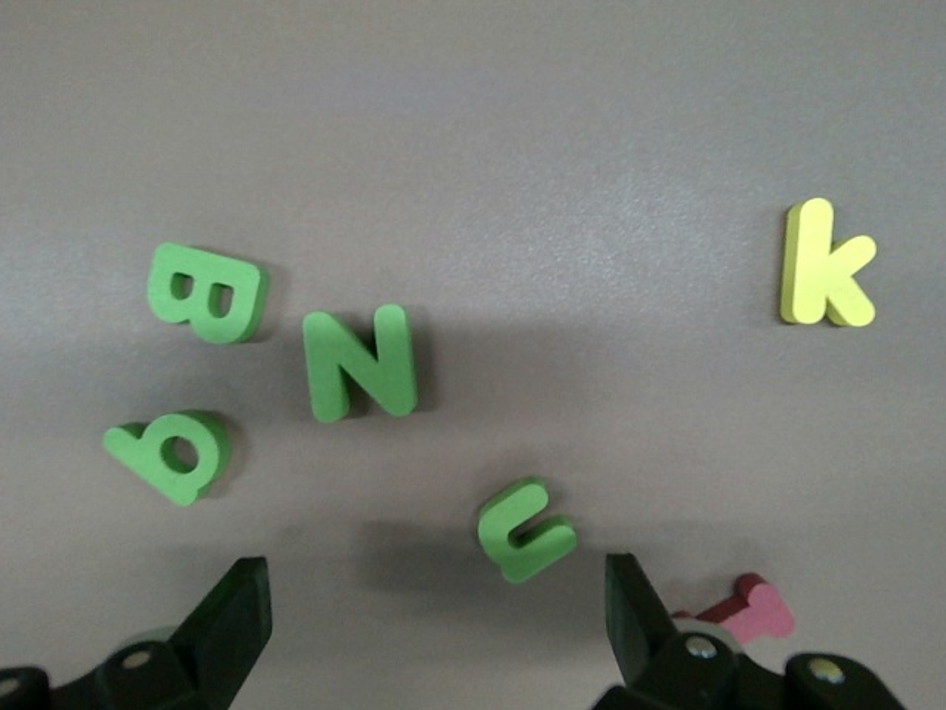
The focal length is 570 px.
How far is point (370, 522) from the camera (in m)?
0.172
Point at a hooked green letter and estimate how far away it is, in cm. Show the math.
Position in the image: (498, 534)
Edges: (498, 494), (548, 567)
Size in the image = sqrt((548 - 498)**2 + (567 - 494)**2) = 88 px
Physical size ~ 2.5 cm
Distance from the camera = focal length * physical size / size in the image = 570 * 2.5 / 88 = 16.2 cm
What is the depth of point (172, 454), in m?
0.170
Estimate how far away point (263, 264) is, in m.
0.166
